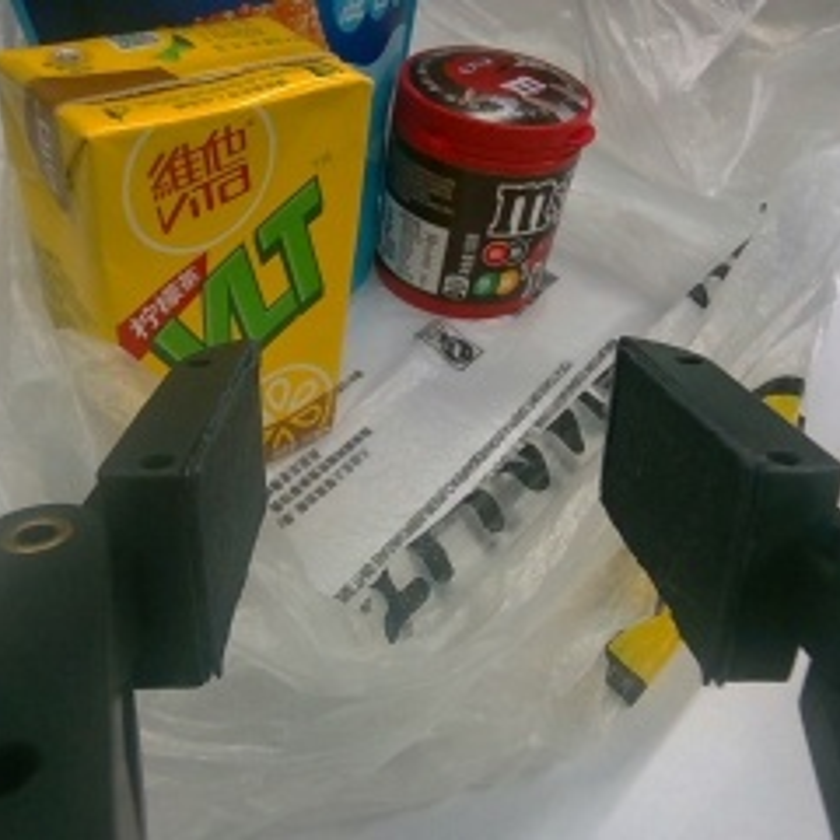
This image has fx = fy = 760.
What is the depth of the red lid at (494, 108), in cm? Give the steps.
Real size ≈ 6.0 cm
Edge pixels: (401, 98), (592, 119)
Apparent size = √((592 - 401)² + (119 - 98)²) = 192 px
Distance from the camera = focal length × real size / apparent size = 760 × 6.0 / 192 = 23.8 cm
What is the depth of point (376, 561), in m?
0.200
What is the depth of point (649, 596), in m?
0.155
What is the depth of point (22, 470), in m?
0.127
